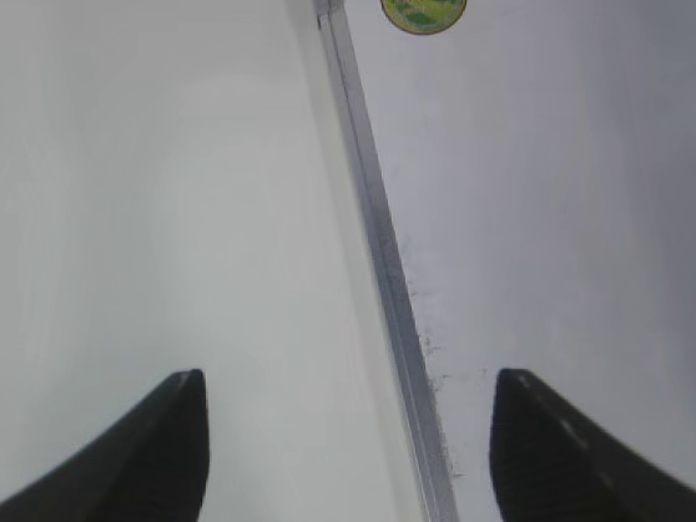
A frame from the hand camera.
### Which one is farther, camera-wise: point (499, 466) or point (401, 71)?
point (401, 71)

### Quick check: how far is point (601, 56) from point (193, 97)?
roughly 25.0 centimetres

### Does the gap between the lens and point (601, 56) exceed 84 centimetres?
no

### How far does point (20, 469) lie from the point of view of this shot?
roughly 35.3 centimetres

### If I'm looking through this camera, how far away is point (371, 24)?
roughly 38.0 centimetres

